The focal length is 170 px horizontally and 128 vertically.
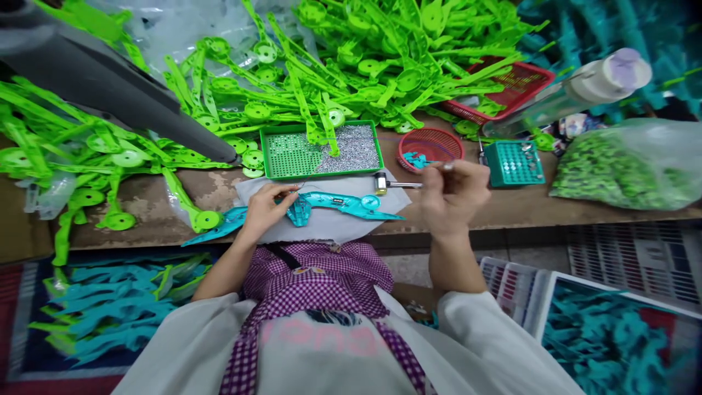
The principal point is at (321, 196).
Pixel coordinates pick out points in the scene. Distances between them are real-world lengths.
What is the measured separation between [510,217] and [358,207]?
1.213 feet

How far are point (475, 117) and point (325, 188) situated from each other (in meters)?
0.404

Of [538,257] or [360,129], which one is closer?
[360,129]

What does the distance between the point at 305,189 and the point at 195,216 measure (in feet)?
0.746

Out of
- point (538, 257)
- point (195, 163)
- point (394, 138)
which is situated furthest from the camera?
point (538, 257)

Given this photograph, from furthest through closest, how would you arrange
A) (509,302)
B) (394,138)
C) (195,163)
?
(509,302), (394,138), (195,163)

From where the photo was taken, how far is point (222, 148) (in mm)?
210

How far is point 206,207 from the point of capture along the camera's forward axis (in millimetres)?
373

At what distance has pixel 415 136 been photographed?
40.6 centimetres

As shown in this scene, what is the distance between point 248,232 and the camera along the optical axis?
0.937ft

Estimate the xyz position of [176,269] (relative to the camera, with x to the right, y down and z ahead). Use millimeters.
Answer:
(-594, 396, 716)

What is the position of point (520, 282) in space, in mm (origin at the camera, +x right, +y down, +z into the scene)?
(932, 534, 818)

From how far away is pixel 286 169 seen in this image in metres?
0.382

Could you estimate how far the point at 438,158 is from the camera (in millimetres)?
407

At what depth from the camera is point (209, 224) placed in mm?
339

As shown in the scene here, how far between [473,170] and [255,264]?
1.514 feet

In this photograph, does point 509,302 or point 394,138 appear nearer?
point 394,138

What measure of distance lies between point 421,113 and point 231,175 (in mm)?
499

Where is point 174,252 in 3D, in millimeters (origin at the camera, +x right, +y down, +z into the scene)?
(-604, 304, 718)

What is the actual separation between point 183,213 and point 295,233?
0.753ft

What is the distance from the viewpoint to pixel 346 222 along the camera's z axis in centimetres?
37.0

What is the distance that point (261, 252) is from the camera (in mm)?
461

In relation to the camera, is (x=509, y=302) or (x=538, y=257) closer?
(x=509, y=302)
